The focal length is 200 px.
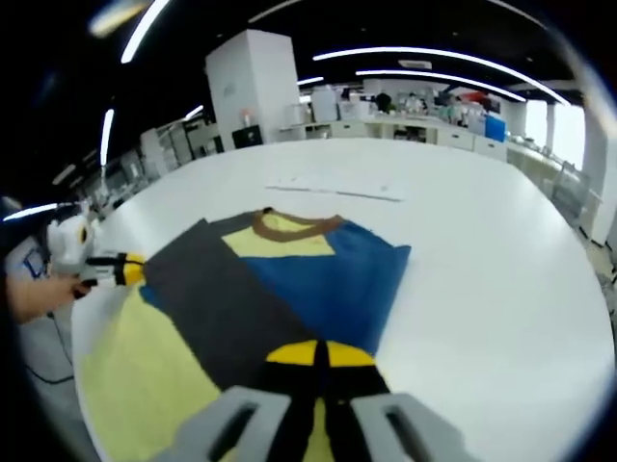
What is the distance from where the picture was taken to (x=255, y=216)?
0.314 meters

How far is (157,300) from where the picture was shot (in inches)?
7.54

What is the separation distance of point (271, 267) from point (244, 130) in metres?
2.685

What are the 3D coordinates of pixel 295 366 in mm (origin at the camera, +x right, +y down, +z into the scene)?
(-10, 55, 82)

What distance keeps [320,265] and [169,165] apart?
654.2 centimetres

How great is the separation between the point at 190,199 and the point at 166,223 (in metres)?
0.130

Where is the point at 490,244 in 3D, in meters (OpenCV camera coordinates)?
(0.225, -0.004, 0.192)

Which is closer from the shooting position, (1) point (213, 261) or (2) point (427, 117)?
(1) point (213, 261)

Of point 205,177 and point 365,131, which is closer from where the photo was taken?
point 205,177

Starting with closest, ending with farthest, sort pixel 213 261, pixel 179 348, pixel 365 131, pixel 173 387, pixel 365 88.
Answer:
1. pixel 173 387
2. pixel 179 348
3. pixel 213 261
4. pixel 365 131
5. pixel 365 88

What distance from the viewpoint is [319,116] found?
203.2 centimetres

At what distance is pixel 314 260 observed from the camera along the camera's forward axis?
214 millimetres

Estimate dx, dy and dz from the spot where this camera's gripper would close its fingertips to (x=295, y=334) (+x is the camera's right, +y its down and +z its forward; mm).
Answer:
(-28, 12, 19)

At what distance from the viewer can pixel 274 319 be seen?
16.1 cm

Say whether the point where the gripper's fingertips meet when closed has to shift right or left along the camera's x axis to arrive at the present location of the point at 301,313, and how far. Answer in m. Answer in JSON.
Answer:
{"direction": "left", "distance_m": 0.024}

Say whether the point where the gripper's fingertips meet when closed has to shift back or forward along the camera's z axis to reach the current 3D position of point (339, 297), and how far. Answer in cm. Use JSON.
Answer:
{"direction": "forward", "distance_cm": 4.0}

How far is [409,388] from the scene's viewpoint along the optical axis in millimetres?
103

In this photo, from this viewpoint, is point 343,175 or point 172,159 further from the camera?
point 172,159

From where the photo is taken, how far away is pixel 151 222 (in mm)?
429

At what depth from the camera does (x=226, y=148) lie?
2.732 meters

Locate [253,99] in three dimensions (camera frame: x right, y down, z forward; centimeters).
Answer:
(-85.2, -197.9, 207.0)

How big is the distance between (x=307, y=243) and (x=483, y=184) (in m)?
0.438

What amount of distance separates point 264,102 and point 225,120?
29.27 inches

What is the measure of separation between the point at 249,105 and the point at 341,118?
129.6 cm

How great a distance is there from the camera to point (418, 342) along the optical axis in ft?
0.424

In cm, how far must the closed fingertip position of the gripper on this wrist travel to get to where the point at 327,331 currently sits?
1.9

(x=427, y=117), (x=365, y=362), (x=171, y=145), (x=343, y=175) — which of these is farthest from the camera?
(x=171, y=145)
